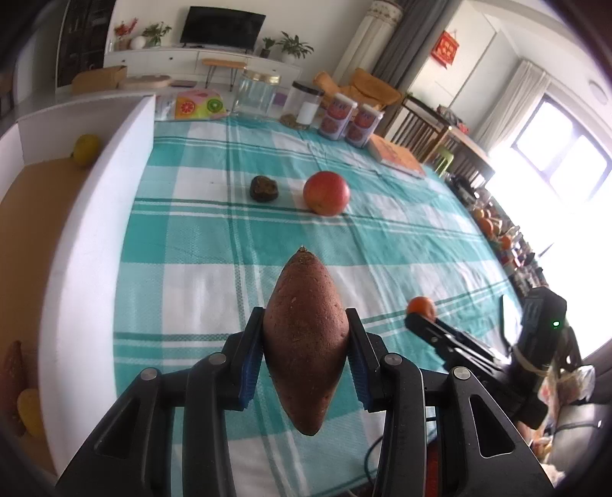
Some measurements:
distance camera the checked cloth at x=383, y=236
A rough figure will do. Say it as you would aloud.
fifteen inches
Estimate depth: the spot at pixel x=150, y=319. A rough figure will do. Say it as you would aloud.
seven inches
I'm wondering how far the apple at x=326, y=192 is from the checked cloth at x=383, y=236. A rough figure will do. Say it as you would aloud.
five inches
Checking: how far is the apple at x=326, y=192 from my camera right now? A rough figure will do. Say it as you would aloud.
twelve inches
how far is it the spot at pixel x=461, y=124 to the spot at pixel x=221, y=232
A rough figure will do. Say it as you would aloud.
one hundred twenty-two inches
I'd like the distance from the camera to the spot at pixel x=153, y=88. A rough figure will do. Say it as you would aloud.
sixty inches
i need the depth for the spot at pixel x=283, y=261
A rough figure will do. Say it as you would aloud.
eleven inches
